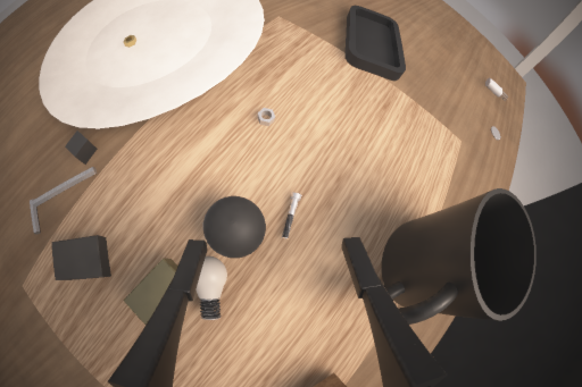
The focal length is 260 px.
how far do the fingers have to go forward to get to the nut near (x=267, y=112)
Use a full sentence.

Ignoring sideways offset, the nut near (x=267, y=112) is ahead of the fingertips along the gripper's pointing direction by 0.107 m.

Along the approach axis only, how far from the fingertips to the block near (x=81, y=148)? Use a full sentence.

Depth-wise, along the approach, the block near (x=81, y=148) lies in front of the fingers by 0.056 m.

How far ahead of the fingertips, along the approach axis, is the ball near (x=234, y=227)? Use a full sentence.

The forward offset of the ball near (x=234, y=227) from the gripper's fingertips along the tool axis is 0.010 m.

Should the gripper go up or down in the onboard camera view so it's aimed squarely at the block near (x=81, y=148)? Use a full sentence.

Aiming the end effector at the block near (x=81, y=148) requires, in the camera image, a move up.

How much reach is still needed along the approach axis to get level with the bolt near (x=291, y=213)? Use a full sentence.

The along-axis distance from the fingertips to the bolt near (x=291, y=213) works out to 0.047 m.

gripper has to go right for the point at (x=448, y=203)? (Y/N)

Y

